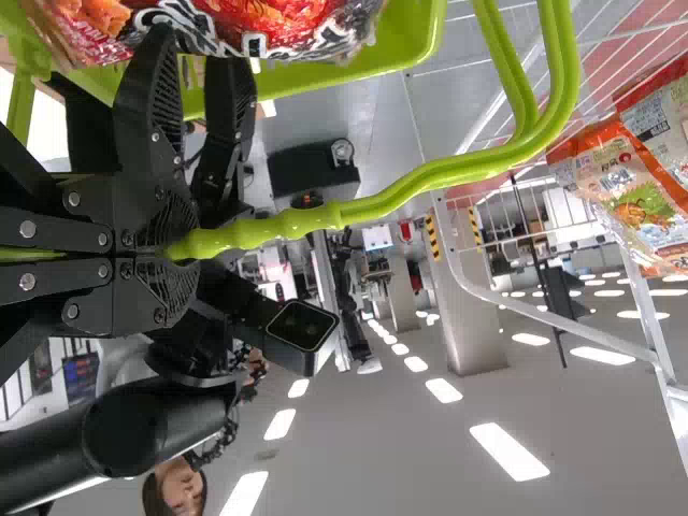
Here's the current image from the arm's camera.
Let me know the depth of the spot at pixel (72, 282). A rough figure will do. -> 13 cm
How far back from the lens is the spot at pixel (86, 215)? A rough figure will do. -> 13 cm
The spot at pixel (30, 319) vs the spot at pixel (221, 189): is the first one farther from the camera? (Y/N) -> N
